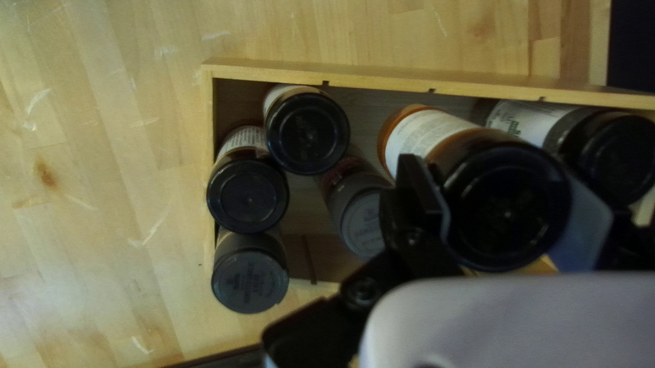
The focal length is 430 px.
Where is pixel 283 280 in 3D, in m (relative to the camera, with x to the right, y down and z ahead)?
(-0.025, 0.055, 0.243)

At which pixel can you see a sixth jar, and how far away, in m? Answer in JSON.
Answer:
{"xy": [507, 220], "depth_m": 0.144}

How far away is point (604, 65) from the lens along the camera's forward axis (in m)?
0.368

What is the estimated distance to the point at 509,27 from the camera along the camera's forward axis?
13.53 inches

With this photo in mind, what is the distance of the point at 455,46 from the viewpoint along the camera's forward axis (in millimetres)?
341

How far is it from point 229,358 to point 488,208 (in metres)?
0.325

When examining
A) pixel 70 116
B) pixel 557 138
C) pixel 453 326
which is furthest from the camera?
pixel 70 116

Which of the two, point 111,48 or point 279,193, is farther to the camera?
point 111,48

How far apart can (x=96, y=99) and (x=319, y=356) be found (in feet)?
0.940

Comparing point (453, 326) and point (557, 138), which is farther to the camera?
point (557, 138)

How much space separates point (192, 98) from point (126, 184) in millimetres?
86

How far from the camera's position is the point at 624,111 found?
245 millimetres

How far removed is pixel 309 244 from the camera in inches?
13.63

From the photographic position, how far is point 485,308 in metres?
0.086

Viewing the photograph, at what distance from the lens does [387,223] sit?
0.145 metres

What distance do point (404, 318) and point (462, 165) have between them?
0.071 m

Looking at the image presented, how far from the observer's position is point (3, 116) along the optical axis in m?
0.299

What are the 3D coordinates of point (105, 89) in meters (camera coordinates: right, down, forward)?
(-0.161, -0.069, 0.305)
